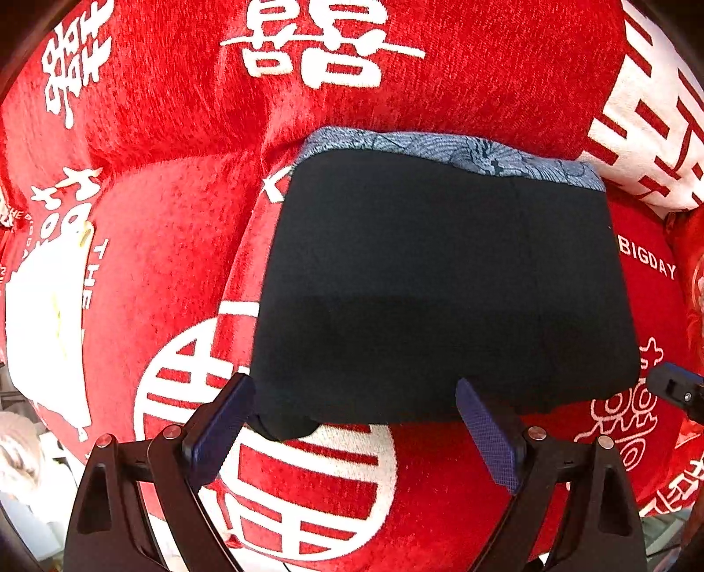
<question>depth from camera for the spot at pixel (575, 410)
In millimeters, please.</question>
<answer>177 millimeters or so.</answer>
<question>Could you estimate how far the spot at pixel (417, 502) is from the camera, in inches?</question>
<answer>Somewhere near 6.8 inches.</answer>
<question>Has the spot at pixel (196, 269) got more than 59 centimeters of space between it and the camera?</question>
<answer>no</answer>
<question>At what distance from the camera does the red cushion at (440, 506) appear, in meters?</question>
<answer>0.171 meters from the camera.</answer>
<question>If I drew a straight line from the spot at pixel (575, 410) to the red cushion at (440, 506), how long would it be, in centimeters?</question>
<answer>Estimated: 15.2 centimeters.</answer>
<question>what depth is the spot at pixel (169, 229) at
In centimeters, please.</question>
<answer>25.6 centimeters from the camera.</answer>
